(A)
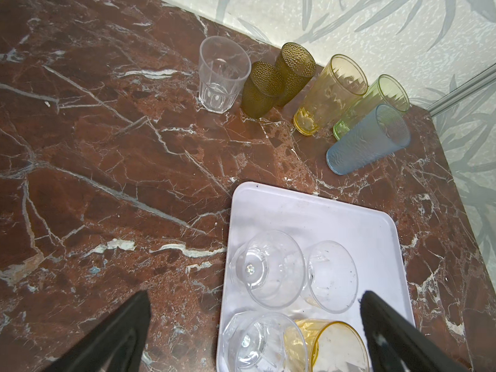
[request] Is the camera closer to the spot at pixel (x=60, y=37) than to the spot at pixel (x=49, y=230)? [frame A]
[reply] no
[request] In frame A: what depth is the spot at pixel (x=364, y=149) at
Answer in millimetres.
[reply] Depth: 375 mm.
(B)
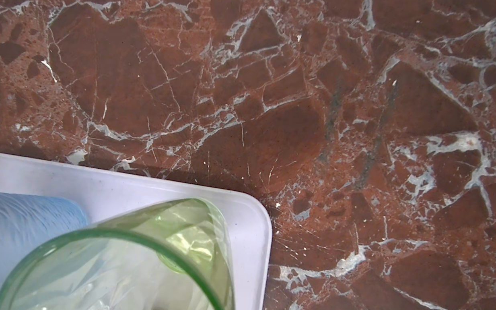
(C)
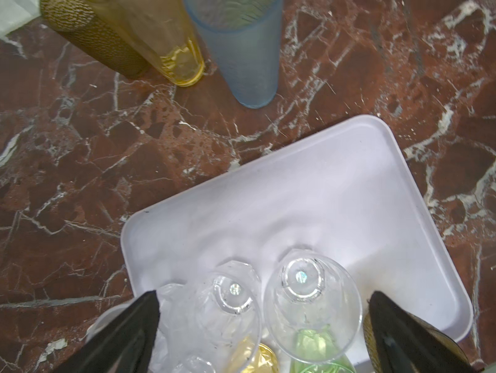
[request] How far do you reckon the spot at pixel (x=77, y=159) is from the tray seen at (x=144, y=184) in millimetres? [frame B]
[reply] Best guess: 75 mm.
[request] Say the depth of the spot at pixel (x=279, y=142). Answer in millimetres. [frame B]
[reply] I'd estimate 275 mm.
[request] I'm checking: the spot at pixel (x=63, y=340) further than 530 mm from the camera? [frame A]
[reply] no
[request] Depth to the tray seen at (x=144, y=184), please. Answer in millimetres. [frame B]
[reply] 260 mm, roughly.
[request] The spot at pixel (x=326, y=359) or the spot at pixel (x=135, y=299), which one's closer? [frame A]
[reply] That would be the spot at pixel (x=135, y=299).
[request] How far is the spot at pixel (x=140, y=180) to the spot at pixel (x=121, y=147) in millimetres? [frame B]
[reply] About 40 mm, straight-line.
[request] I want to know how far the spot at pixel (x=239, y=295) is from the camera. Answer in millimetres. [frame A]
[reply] It's about 309 mm away.
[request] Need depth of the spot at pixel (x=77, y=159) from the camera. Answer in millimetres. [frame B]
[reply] Depth: 266 mm.
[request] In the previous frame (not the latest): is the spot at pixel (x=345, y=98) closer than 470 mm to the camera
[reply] yes
